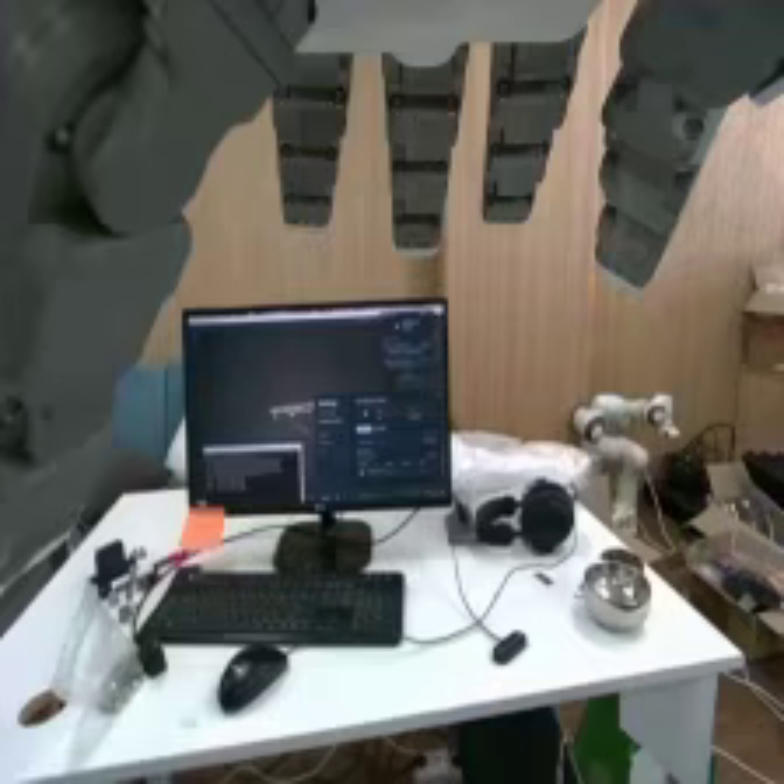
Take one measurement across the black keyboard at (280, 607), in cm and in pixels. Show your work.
Real size: about 42.7 cm
Edge pixels: (163, 605), (401, 610)
Apparent size = sqrt((401 - 163)^2 + (610 - 605)^2) = 238 px
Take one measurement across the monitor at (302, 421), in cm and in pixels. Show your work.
Real size: about 53.5 cm
Edge pixels: (186, 426), (445, 417)
Apparent size = sqrt((445 - 186)^2 + (426 - 417)^2) = 259 px
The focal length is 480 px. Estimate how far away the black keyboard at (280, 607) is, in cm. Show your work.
Depth = focal length * real size / apparent size = 480 * 42.7 / 238 = 86.1 cm
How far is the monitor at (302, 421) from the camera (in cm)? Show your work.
Depth = focal length * real size / apparent size = 480 * 53.5 / 259 = 99.2 cm
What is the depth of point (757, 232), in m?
3.048
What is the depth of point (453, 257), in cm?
253.7
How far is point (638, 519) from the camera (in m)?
2.926
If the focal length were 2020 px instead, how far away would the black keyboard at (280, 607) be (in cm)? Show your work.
Depth = focal length * real size / apparent size = 2020 * 42.7 / 238 = 362.4 cm
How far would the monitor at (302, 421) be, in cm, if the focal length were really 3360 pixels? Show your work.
Depth = focal length * real size / apparent size = 3360 * 53.5 / 259 = 694.1 cm
